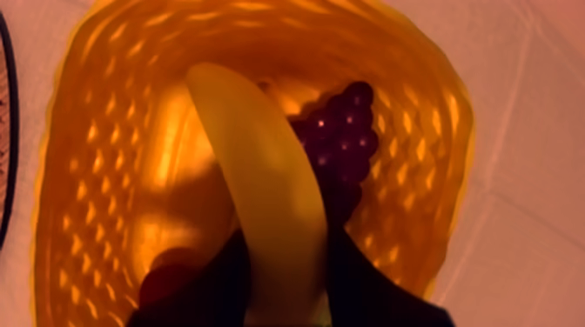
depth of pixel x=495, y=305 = 11.2 in
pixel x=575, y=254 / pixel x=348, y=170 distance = 14.1 in
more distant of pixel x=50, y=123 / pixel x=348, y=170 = pixel x=348, y=170
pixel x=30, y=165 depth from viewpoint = 7.4 in
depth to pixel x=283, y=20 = 6.3 in
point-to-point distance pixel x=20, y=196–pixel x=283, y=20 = 8.9 in
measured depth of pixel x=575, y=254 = 12.3 in
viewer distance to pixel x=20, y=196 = 7.4 in
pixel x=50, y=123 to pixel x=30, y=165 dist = 5.6 in
